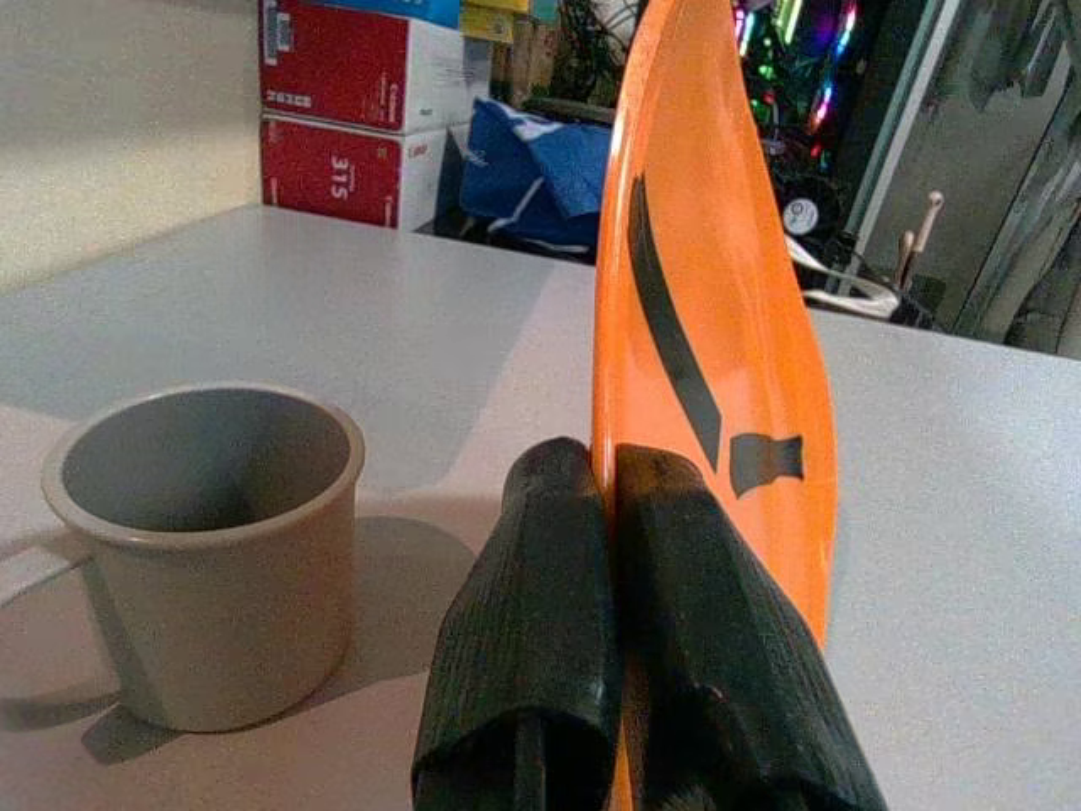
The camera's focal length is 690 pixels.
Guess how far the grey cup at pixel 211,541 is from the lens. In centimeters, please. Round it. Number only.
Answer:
17
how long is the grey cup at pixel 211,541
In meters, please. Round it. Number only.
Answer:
0.11
